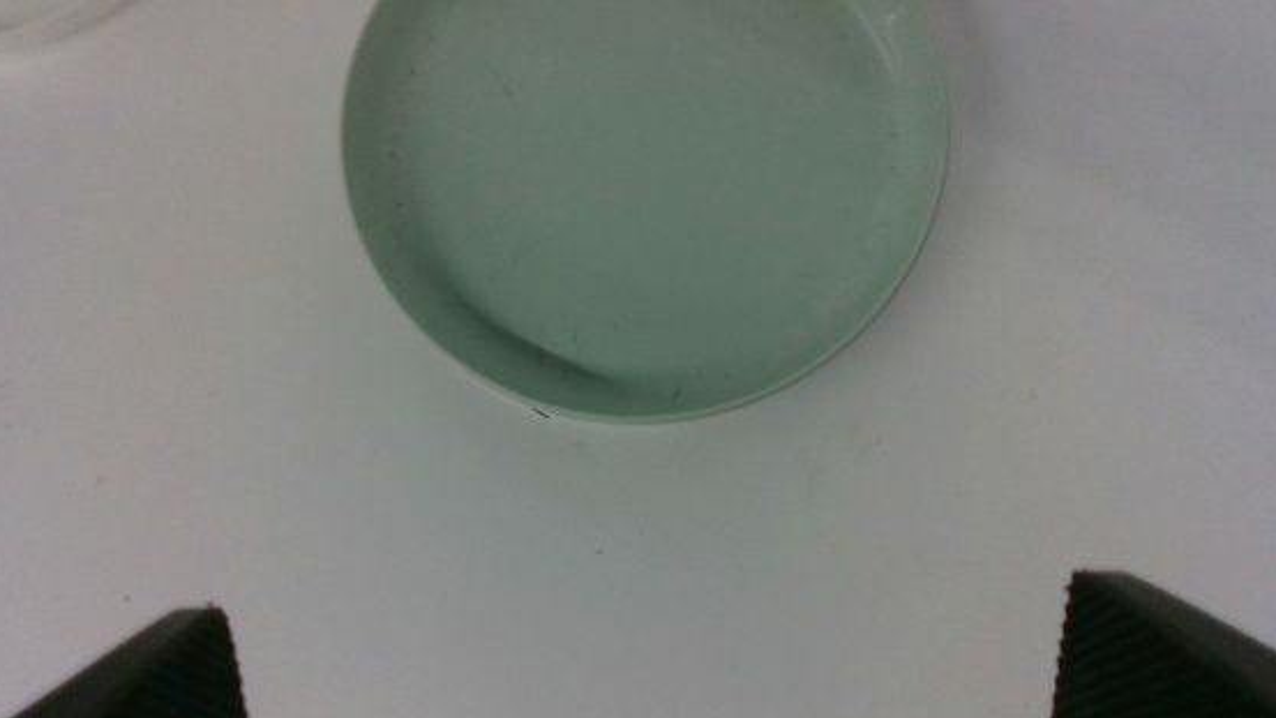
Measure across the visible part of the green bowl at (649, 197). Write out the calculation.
Real size ≈ 17.8 cm
Edge pixels: (351, 211), (935, 211)
Apparent size = 935 - 351 = 584 px
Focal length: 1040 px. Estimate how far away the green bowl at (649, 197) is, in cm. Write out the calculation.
Depth = focal length × real size / apparent size = 1040 × 17.8 / 584 = 31.7 cm
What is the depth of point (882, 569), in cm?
30.2
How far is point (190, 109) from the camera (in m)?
0.34
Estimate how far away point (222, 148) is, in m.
0.34
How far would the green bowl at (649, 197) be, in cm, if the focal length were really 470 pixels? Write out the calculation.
Depth = focal length × real size / apparent size = 470 × 17.8 / 584 = 14.3 cm
